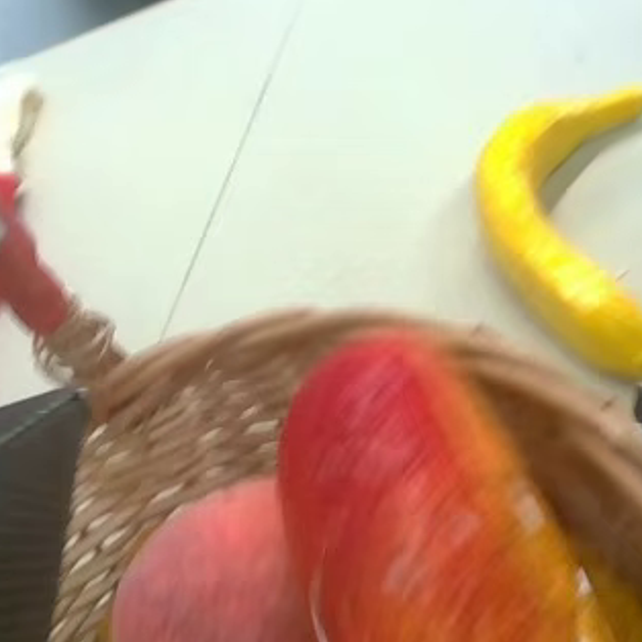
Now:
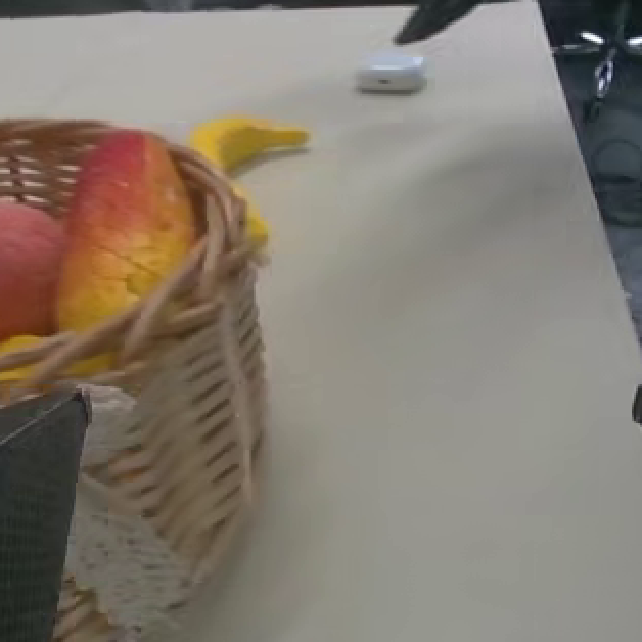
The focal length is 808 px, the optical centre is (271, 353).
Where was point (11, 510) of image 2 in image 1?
on the gripper
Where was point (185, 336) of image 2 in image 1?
out of view
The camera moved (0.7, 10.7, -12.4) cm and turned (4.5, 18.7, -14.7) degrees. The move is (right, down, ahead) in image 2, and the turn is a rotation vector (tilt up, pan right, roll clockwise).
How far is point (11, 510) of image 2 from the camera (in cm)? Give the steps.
Match in image 1: it moves with the camera, so can't triangulate
Depth by eye: about 7.5 cm
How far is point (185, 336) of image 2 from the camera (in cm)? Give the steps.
Match in image 1: out of view, so can't triangulate
Depth by eye: about 19.9 cm
